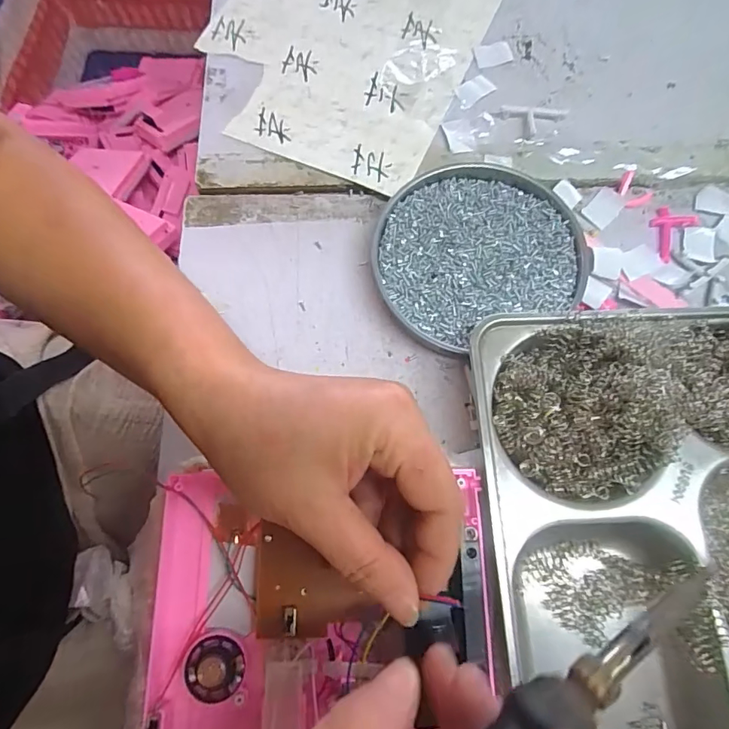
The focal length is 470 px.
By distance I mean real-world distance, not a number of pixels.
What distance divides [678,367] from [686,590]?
11.6 cm

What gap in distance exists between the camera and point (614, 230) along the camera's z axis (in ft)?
1.10

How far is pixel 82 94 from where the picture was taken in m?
0.83

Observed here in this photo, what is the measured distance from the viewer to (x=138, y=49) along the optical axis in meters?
1.05

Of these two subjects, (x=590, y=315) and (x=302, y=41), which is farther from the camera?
(x=302, y=41)

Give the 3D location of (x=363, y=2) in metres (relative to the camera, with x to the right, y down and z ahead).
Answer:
(-0.001, -0.299, 0.390)

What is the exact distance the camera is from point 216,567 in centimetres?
25.1

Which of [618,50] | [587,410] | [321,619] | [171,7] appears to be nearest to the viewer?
[321,619]

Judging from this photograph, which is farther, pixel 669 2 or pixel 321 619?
pixel 669 2

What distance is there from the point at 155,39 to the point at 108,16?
9.4 centimetres

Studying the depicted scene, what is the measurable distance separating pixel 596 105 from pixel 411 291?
0.21 metres

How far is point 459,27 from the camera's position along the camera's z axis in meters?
0.38

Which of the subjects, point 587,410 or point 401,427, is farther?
point 587,410

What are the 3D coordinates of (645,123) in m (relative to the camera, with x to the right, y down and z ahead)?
(0.210, -0.180, 0.353)

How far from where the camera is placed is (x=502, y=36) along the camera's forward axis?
1.249ft

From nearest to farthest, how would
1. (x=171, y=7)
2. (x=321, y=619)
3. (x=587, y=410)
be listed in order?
1. (x=321, y=619)
2. (x=587, y=410)
3. (x=171, y=7)

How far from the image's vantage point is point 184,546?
0.25 meters

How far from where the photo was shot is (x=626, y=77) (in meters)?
0.37

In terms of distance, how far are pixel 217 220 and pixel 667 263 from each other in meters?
0.32

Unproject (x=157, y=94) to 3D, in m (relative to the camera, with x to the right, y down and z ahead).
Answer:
(-0.378, -0.494, 0.863)

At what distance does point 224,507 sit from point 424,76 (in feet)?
1.11

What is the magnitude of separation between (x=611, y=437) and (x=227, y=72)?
380mm

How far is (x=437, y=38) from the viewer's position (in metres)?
0.38
